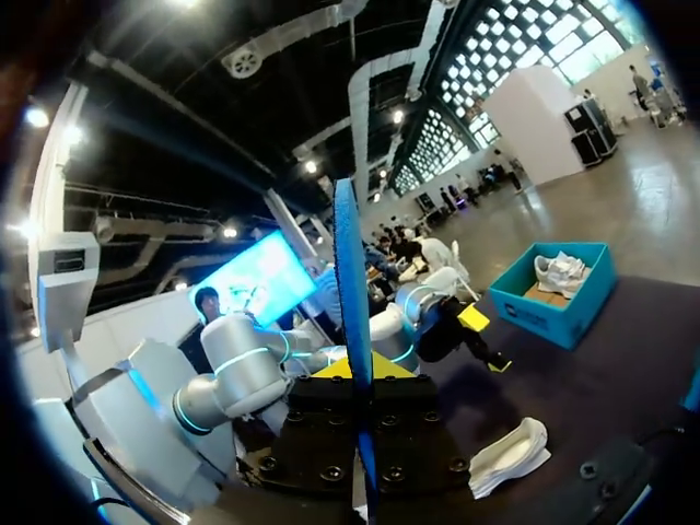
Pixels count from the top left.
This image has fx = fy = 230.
camera range to the surface at (327, 273) (m) ... 3.33
measured distance the surface at (310, 154) to the surface at (536, 380) (m) ... 7.02
Euclidean distance the surface at (406, 421) to the surface at (514, 115) (m) ... 6.15
estimated depth of the surface at (406, 421) (m) ... 0.07
the surface at (296, 146) depth beyond the surface at (514, 115) (m) ... 1.91
depth order the surface at (439, 369) vs the surface at (310, 154) - farther ... surface at (310, 154)
dist the surface at (296, 146) to the surface at (327, 273) (m) ... 4.33
the surface at (536, 380) depth (m) ... 0.41
